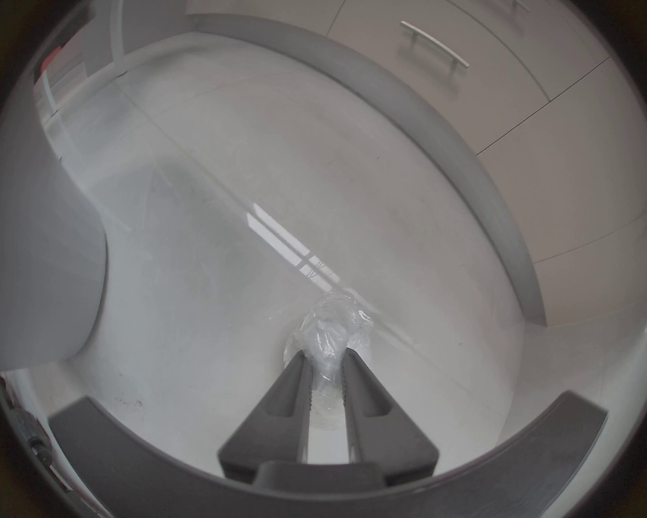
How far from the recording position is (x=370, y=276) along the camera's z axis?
0.18 meters

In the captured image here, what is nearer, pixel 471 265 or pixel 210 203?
pixel 210 203

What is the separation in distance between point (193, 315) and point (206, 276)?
3.5 centimetres

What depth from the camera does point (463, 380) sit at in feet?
0.67

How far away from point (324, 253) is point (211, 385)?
0.518ft

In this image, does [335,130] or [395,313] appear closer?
[395,313]

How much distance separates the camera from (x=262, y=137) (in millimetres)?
177

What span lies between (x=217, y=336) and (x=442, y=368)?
0.28 m

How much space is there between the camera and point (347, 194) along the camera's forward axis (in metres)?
0.20

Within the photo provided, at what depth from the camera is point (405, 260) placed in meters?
0.20

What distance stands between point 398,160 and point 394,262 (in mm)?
188

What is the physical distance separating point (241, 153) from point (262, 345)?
0.19 m

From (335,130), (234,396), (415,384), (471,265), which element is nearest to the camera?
(234,396)

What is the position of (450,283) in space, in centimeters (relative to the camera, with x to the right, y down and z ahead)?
(19.3, 3.6, 22.9)

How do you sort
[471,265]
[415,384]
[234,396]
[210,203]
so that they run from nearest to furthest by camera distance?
[234,396], [210,203], [415,384], [471,265]

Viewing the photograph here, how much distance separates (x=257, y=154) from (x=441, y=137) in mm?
372

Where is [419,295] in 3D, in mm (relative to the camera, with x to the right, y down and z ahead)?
(121, 45, 199)

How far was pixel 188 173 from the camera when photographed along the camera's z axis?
0.462ft

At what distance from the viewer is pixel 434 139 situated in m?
0.29

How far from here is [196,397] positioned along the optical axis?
0.10 meters

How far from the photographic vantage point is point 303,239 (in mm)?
165

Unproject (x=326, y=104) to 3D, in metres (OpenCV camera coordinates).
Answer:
(0.005, -0.264, 0.239)

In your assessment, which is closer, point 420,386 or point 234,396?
point 234,396
